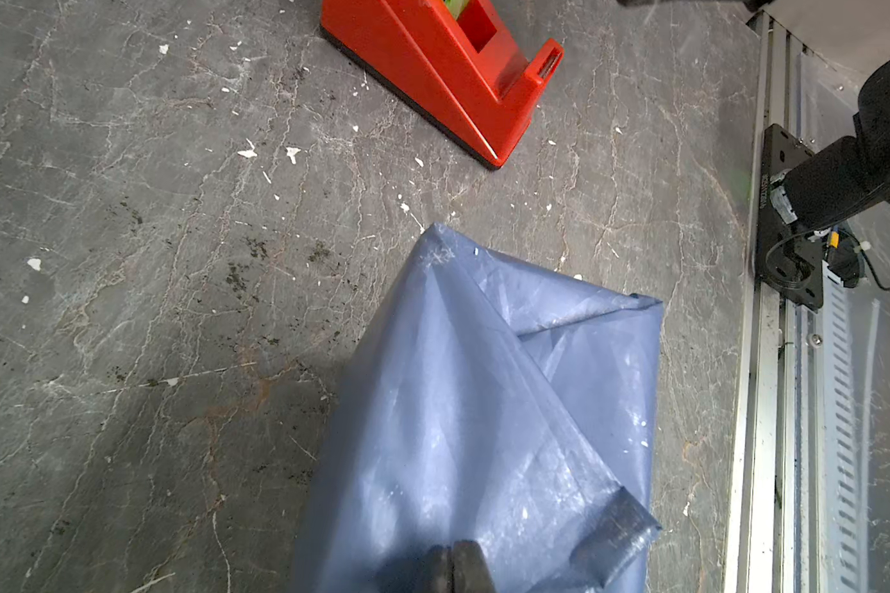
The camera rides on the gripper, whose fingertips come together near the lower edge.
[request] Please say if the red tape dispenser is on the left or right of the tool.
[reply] left
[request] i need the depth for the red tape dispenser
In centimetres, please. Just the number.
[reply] 26
